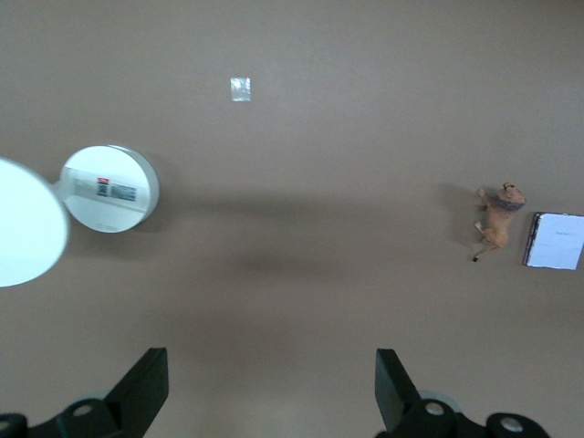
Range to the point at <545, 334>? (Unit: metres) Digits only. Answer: 0.586
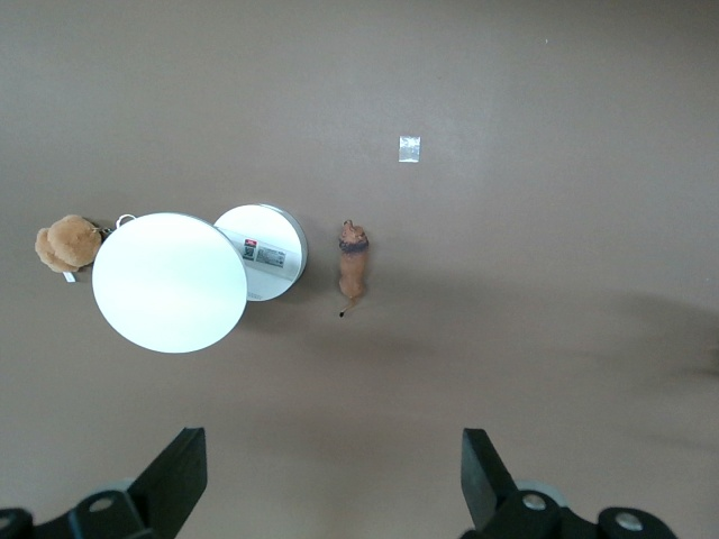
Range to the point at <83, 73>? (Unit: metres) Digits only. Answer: 0.524
